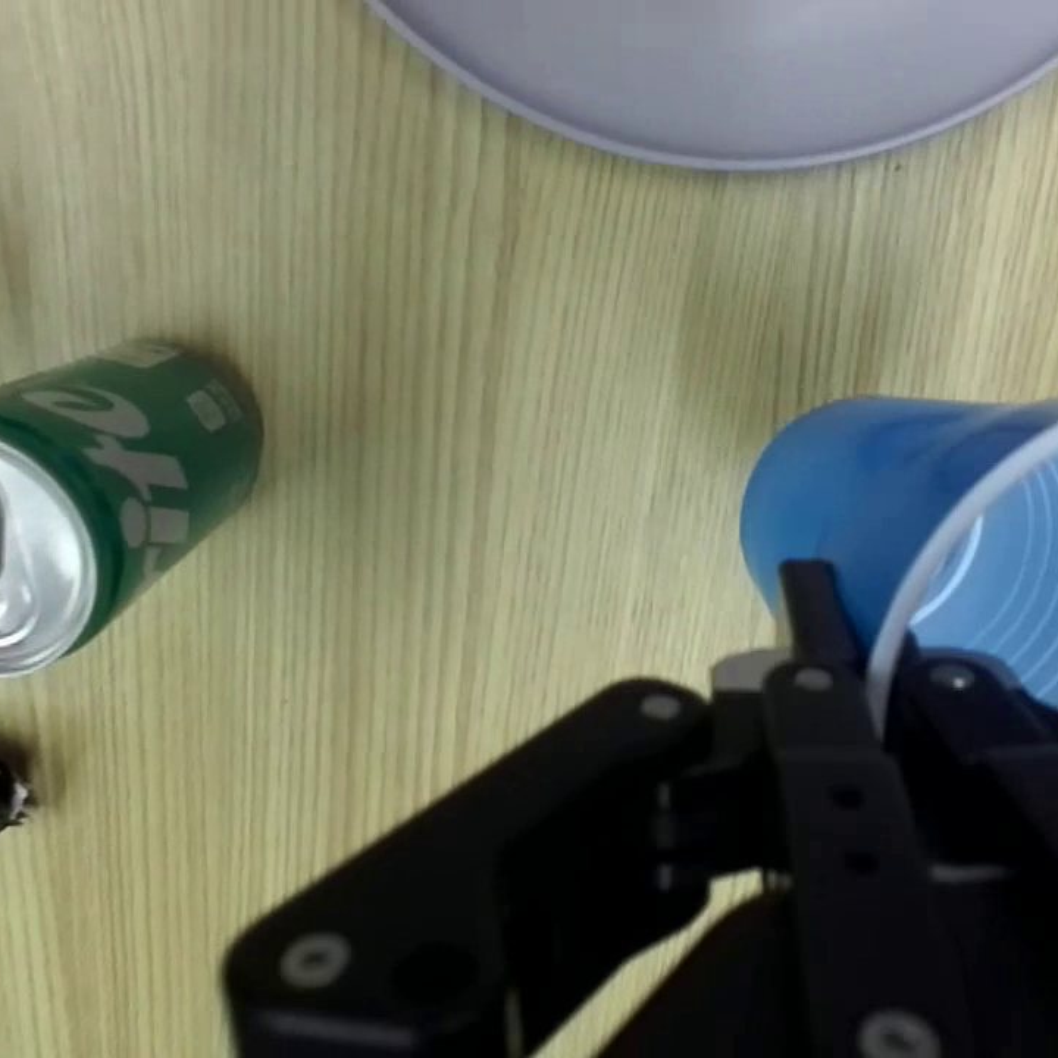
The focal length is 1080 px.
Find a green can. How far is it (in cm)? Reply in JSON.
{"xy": [30, 497], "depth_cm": 20.9}
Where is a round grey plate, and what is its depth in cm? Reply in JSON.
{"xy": [689, 83], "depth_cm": 27.8}
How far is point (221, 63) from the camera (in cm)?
28.2
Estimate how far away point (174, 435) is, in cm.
25.5
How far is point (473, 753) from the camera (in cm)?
34.9
